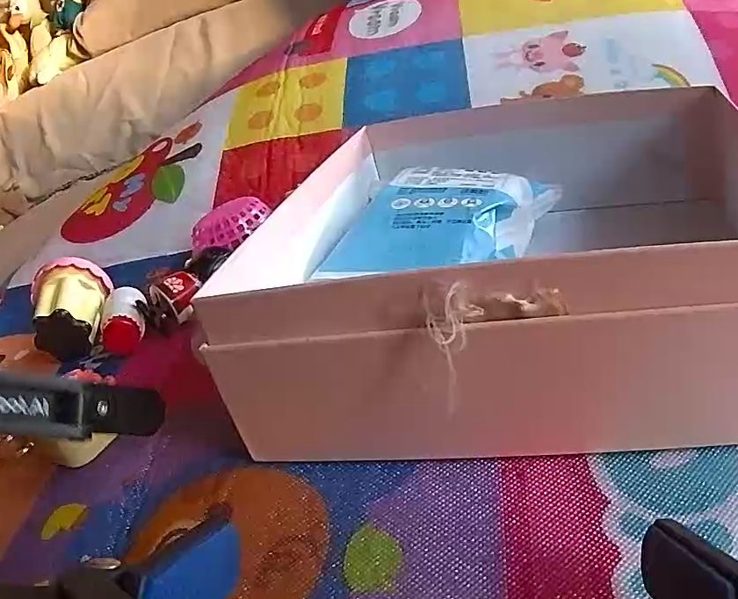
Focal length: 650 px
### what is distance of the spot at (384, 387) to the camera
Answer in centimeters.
The camera is 19.5 cm from the spot at (384, 387).

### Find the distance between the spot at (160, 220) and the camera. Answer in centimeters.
I'd estimate 48.9 cm.

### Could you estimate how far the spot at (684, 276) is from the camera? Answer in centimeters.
That's 15.1 cm.

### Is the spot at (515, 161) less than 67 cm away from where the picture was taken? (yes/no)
Yes

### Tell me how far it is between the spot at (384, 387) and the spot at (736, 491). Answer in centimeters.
Just about 10.9 cm.

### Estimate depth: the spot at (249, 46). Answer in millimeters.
Somewhere near 1258 mm.

